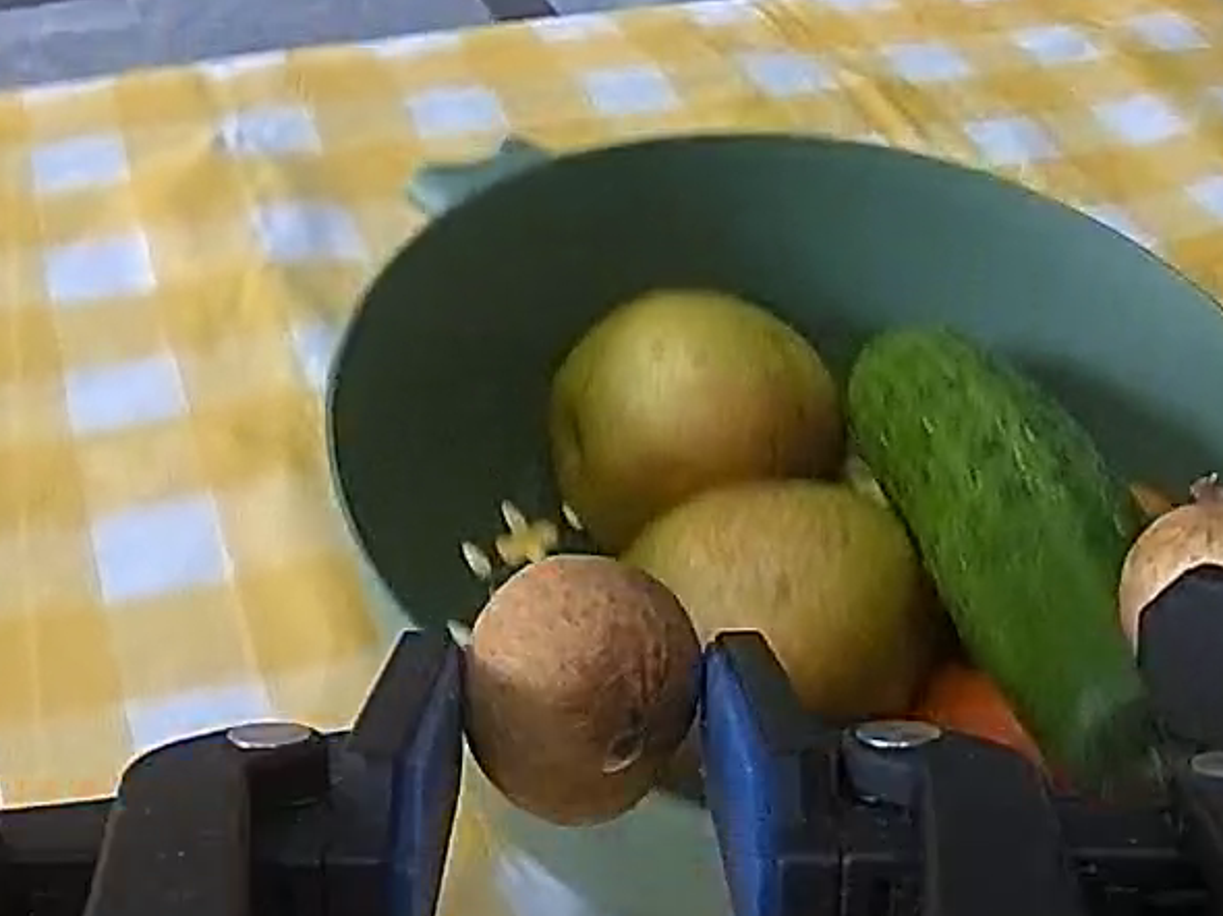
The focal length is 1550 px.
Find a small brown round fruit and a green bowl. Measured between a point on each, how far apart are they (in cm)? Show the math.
Small brown round fruit: at (585, 645), depth ≈ 14.5 cm
Green bowl: at (850, 243), depth ≈ 36.8 cm
Difference in the image plane ≈ 7.8 cm
Depth difference = 36.8 − 14.5 = 22.3 cm
Total distance = √(difference in the image plane² + depth difference²) = √(7.8² + 22.3²) = 23.6 cm
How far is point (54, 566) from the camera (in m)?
0.340
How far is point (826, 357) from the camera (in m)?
0.377
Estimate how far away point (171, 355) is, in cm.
40.2
